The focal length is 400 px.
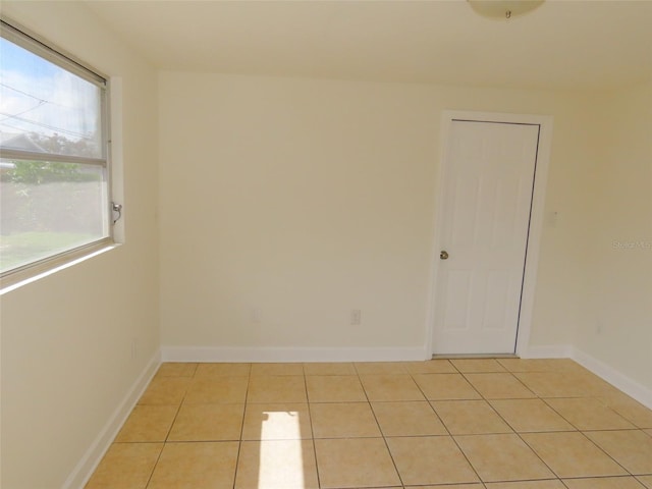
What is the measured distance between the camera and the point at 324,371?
3.21m

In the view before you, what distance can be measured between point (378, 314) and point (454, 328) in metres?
0.71

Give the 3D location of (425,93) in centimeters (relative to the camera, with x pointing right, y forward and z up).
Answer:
(77, 311, 117)

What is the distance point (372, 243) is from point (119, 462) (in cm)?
218

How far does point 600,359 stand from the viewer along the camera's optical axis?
129 inches

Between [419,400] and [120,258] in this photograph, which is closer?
[120,258]

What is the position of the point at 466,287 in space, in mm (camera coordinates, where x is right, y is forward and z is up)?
(1201, 3455, -371)

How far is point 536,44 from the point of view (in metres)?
2.19

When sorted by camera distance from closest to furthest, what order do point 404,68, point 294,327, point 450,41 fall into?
point 450,41 → point 404,68 → point 294,327

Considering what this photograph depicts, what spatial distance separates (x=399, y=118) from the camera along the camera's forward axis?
123 inches

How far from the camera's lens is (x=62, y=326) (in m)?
1.75

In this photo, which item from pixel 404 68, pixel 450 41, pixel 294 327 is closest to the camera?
pixel 450 41

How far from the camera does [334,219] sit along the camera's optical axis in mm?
3205

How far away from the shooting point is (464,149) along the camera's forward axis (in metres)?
3.24

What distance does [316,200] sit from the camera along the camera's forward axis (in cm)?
317

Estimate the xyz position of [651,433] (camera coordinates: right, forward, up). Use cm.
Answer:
(206, 255, -120)

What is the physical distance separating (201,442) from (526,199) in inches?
119

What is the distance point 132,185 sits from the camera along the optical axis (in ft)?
8.29

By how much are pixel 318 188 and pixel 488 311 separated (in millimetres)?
1826

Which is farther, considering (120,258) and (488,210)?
(488,210)

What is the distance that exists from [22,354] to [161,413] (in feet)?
4.14

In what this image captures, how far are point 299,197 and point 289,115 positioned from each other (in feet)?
2.02

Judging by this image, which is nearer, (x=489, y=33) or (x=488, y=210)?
(x=489, y=33)
